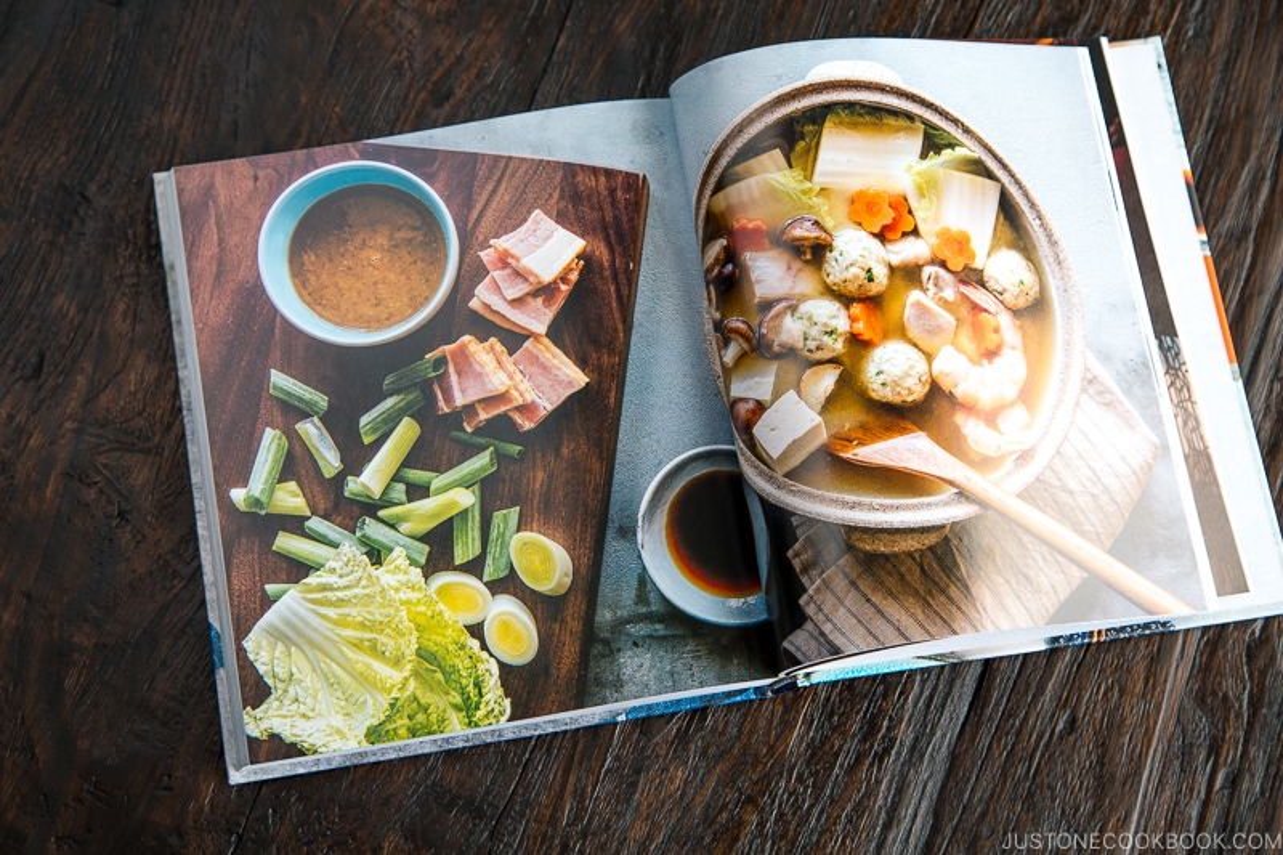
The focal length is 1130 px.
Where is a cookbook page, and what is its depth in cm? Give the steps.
Position in the image: (927, 371)
Opposite edges: (831, 44), (1043, 631)
Size in pixels = sqrt((1043 - 831)**2 + (631 - 44)**2) = 624 px
Real size ~ 25.0 cm
Distance from the camera = focal length * real size / size in pixels = 1130 * 25.0 / 624 = 45.3 cm
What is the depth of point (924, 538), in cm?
44.0
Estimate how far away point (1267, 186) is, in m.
0.473
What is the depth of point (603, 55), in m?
0.484
